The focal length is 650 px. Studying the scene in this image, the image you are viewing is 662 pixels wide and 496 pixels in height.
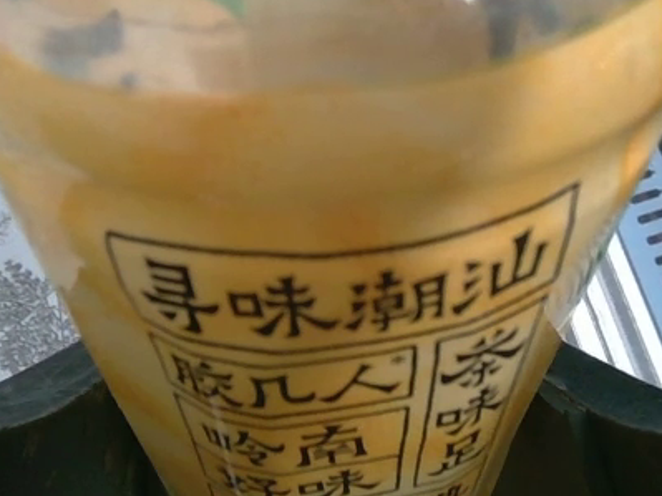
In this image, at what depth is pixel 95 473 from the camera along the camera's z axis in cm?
7.9

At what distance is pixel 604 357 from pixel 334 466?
0.288 m

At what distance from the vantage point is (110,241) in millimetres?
53

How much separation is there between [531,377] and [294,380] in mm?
30

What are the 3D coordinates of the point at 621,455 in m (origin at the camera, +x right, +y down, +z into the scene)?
(0.029, 0.020, 0.065)

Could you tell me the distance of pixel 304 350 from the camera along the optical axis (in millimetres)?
58

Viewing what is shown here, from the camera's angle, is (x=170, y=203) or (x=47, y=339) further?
(x=47, y=339)

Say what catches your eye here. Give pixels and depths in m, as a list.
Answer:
- amber-yellow labelled bottle (314, 221): 0.049 m

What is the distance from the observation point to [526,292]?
2.40 inches

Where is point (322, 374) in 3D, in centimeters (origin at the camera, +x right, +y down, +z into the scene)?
(-0.1, 1.2, 6.1)

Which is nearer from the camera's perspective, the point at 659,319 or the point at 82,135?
the point at 82,135

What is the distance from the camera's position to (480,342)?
63mm

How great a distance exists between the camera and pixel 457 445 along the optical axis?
0.249 ft

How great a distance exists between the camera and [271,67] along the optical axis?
0.144 feet

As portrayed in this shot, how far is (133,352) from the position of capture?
65 mm

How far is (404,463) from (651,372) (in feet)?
0.964

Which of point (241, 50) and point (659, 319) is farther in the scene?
point (659, 319)

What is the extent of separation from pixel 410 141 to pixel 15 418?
2.00 inches
